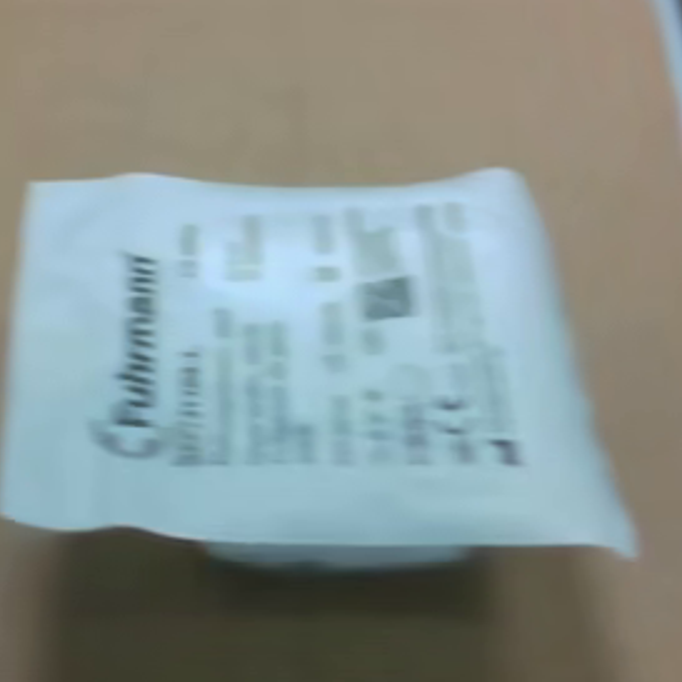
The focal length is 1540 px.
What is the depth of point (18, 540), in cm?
24.6
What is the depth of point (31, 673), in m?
0.23
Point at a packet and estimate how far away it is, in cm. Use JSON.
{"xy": [303, 373], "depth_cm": 23.2}
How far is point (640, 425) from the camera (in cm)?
25.3
